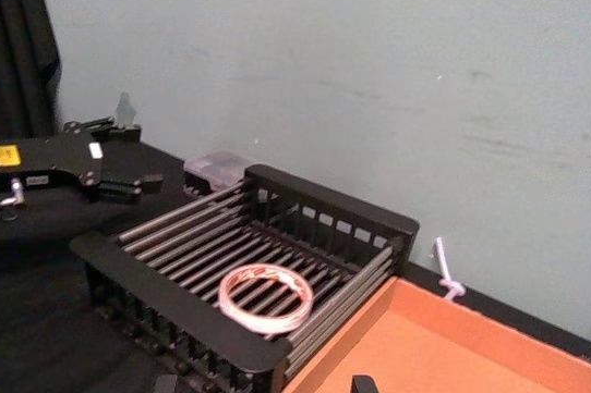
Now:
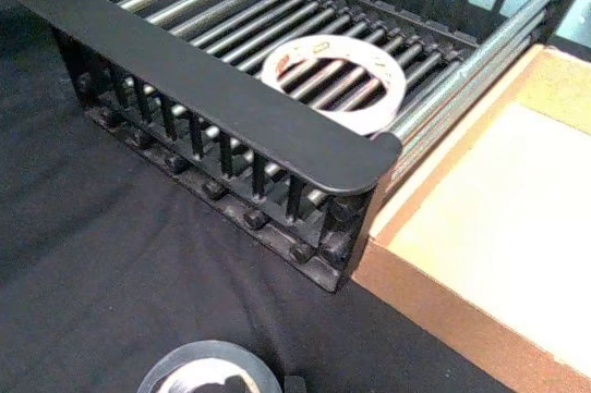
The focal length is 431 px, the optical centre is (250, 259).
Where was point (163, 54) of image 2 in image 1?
[157, 287]
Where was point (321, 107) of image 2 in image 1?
[258, 312]
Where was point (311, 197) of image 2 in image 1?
[247, 375]
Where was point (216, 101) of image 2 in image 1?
[186, 317]
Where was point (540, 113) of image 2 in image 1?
[406, 318]
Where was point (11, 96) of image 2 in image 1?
[39, 295]
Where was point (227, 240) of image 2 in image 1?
out of view
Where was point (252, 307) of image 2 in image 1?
out of view
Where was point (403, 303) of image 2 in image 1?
out of view
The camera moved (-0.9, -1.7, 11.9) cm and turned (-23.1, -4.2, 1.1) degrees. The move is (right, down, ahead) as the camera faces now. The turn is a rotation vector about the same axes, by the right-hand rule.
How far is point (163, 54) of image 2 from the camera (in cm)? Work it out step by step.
Match in image 1: (157, 287)
Lens distortion: small
Without the rotation = (157, 287) rotated by (23.1, 4.2, -1.1) degrees = (185, 110)
Parallax in y = 110 - 54 = 56 px
Pixels from centre = 110 - 259 = -149 px
Depth = (focal length * move down - pixels from centre * move ahead) / parallax = (431 * (-1.7) - (-149) * 11.9) / 56 = (-732.7 - (-1773.1)) / 56 = 1040.4 / 56 = 18.6 cm
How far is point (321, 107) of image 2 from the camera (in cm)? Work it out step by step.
Match in image 1: (258, 312)
Lens distortion: small
Without the rotation = (258, 312) rotated by (23.1, 4.2, -1.1) degrees = (290, 134)
Parallax in x = 290 - 321 = -31 px
Pixels from centre = 290 - 250 = 40 px
Depth = (focal length * move right - pixels from centre * move ahead) / parallax = (431 * (-0.9) - 40 * 11.9) / (-31) = (-387.9 - 476) / (-31) = -863.9 / (-31) = 27.9 cm
